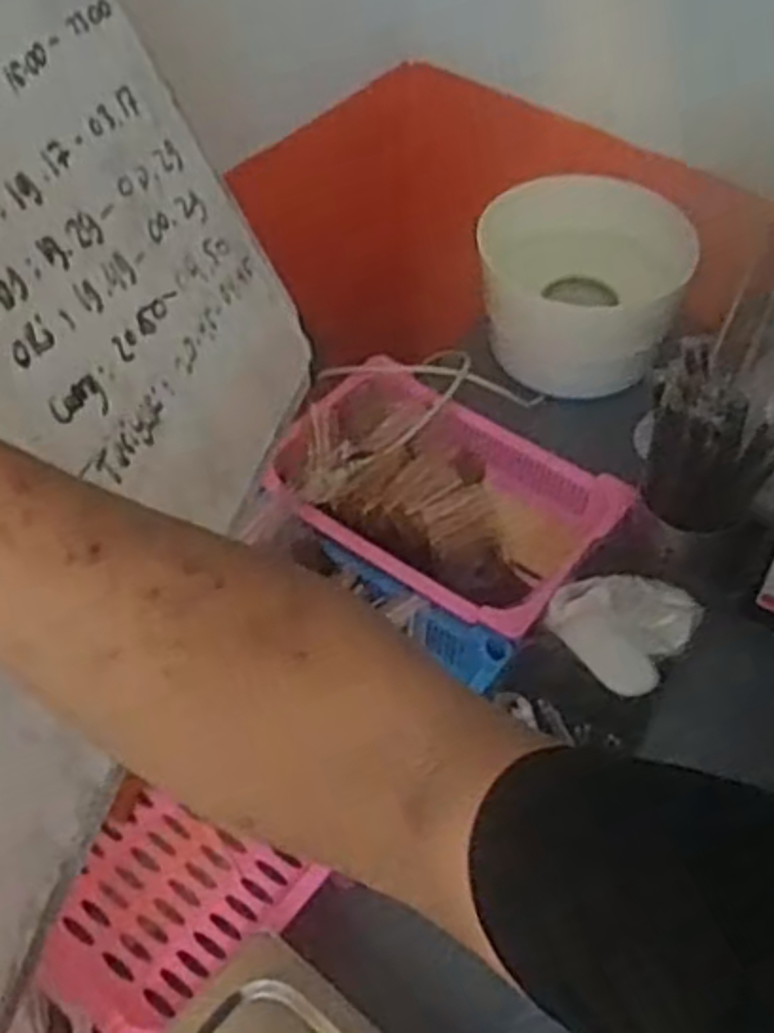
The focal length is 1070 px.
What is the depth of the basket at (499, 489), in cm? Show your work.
Edges: (294, 422), (571, 571)
Physical size: about 28.4 cm
Size in pixels = sqrt((571 - 294)^2 + (571 - 422)^2) = 315 px
Distance from the camera = focal length * physical size / size in pixels = 1070 * 28.4 / 315 = 96.5 cm
